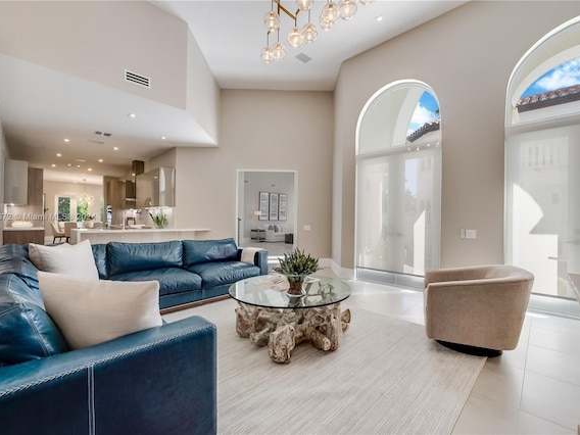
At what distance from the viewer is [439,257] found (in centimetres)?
411

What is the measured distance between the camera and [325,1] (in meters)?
3.86

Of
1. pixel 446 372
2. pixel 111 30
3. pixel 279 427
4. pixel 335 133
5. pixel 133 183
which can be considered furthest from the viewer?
pixel 133 183

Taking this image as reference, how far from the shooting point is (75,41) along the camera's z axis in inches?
124

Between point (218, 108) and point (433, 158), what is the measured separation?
471 cm

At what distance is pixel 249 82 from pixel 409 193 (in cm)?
432

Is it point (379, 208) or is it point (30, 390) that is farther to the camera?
point (379, 208)

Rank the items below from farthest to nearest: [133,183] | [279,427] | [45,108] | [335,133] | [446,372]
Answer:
1. [133,183]
2. [335,133]
3. [45,108]
4. [446,372]
5. [279,427]

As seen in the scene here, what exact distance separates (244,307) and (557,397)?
8.22ft

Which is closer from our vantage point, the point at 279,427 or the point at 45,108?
the point at 279,427

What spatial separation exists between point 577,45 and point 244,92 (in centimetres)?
571

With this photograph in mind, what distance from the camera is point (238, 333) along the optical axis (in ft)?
9.10

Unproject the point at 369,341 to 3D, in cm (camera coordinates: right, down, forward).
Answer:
(79, 123, 265)

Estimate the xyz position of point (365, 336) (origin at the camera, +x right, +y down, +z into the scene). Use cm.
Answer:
(78, 123, 276)

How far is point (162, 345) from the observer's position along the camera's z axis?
47.1 inches

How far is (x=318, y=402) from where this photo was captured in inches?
69.8

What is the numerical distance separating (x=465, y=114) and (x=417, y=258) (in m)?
2.32

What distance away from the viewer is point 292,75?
18.9 ft

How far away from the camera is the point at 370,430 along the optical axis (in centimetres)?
155

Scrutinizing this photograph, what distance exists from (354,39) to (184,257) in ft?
15.3

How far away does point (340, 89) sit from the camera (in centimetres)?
565

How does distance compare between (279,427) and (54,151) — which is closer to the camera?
(279,427)

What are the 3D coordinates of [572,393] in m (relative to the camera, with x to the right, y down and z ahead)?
(2.01, 1.25, 1.88)
